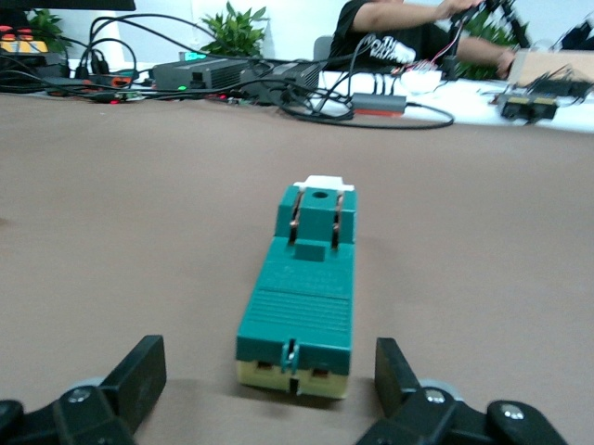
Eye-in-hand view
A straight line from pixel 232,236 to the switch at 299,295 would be 10.9 centimetres long.
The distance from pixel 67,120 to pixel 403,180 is 47.7 centimetres.
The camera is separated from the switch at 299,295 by 15.3 centimetres.
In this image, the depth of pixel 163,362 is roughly 15.0 centimetres.
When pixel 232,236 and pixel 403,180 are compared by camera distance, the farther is pixel 403,180.
